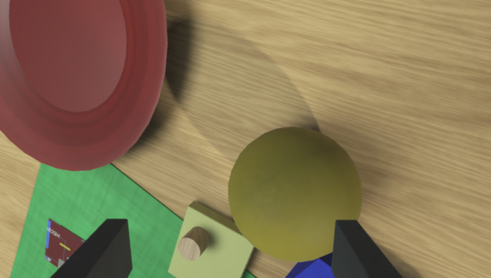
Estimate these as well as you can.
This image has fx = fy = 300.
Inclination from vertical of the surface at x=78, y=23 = 90 degrees
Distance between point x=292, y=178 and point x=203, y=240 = 0.11 metres
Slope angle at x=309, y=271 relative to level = 23 degrees
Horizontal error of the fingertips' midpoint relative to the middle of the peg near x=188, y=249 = 0.10 metres
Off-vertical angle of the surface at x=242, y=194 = 54 degrees
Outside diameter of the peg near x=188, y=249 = 0.02 metres
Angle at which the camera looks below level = 65 degrees
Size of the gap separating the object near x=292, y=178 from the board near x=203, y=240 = 0.03 metres
